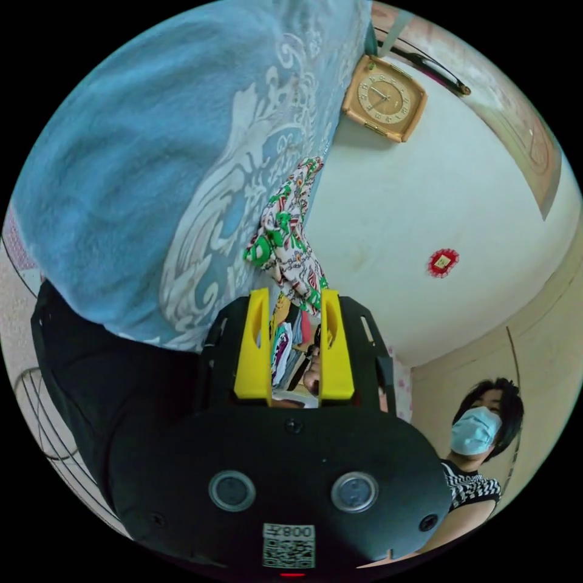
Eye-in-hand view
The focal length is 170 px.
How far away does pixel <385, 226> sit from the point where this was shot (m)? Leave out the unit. 1.04
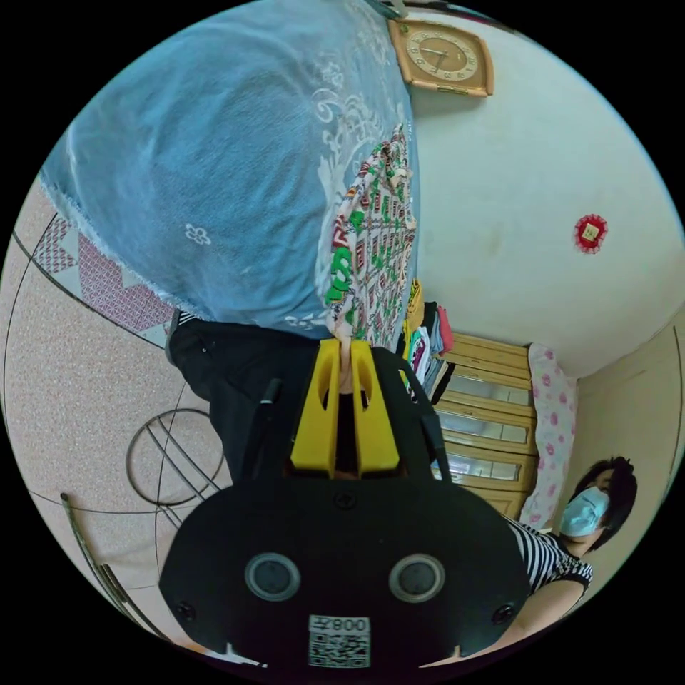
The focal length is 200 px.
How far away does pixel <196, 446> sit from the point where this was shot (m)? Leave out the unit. 0.68
